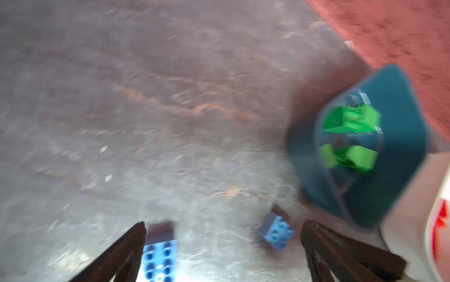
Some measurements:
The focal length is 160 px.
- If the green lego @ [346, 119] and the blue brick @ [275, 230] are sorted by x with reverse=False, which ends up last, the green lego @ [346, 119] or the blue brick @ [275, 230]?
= the green lego
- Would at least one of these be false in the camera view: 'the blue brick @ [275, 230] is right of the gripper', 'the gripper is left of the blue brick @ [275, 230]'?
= no
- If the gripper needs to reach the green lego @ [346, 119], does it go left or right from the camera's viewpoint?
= right
